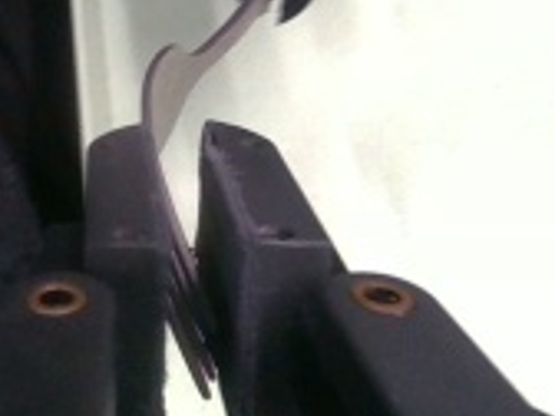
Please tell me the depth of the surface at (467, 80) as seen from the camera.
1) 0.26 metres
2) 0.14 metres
1)
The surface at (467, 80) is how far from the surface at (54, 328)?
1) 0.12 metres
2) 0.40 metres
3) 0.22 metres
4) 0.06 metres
3)
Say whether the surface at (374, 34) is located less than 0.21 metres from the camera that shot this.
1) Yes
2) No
2)
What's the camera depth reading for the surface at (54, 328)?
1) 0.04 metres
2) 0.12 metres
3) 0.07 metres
3)
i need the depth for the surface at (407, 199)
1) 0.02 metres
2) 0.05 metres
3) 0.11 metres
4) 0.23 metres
4)
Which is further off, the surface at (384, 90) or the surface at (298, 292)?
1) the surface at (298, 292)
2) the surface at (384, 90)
2)
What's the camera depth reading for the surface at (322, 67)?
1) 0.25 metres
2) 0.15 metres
1)
